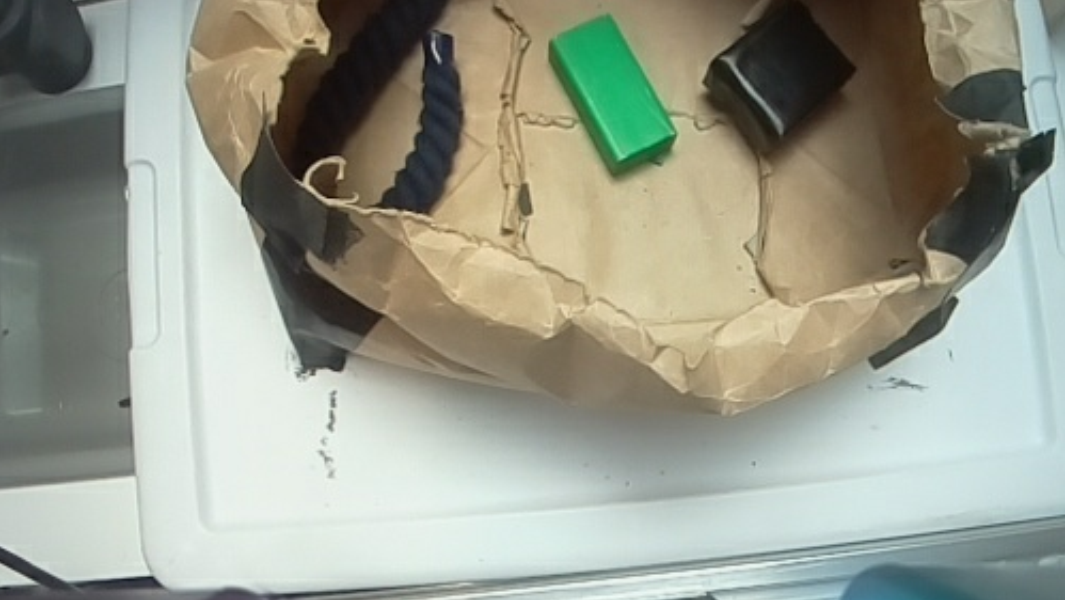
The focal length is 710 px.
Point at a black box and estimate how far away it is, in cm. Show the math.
Position in the image: (777, 69)
Edges: (730, 116), (822, 33)
Size in the image = √((822 − 730)² + (116 − 33)²) = 124 px
True size ≈ 4.9 cm
Distance from the camera = focal length × true size ÷ size in the image = 710 × 4.9 ÷ 124 = 28.1 cm
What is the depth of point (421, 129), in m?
0.291
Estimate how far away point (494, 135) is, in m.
0.300
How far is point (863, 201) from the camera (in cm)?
29.4
